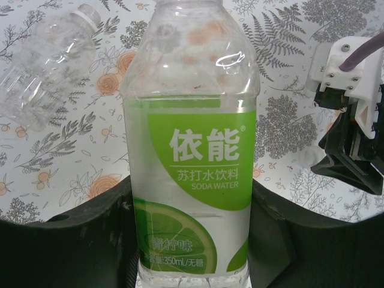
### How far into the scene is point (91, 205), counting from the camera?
Approx. 8.9 cm

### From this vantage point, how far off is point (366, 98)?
Approx. 18.2 cm

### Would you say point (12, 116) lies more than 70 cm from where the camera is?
No

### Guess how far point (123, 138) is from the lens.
Approx. 30.3 cm

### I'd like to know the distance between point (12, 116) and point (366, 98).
Approx. 37.3 cm

